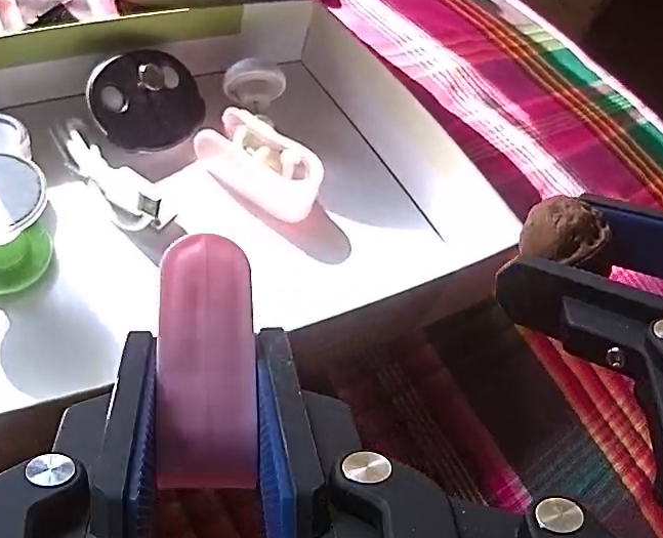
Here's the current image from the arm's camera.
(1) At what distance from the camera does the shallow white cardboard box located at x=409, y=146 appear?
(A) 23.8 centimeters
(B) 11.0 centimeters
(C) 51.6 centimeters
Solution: (A) 23.8 centimeters
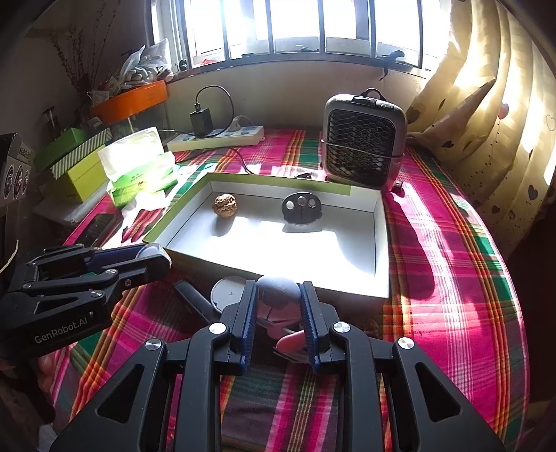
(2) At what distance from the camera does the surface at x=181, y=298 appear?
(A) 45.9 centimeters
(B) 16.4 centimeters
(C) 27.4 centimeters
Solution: (B) 16.4 centimeters
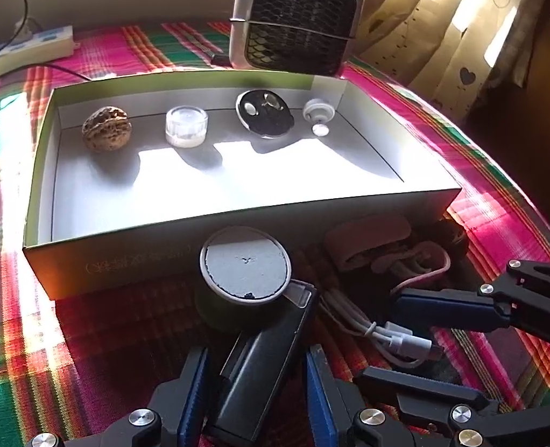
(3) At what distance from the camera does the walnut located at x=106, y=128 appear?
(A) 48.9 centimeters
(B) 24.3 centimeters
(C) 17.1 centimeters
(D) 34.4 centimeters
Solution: (C) 17.1 centimeters
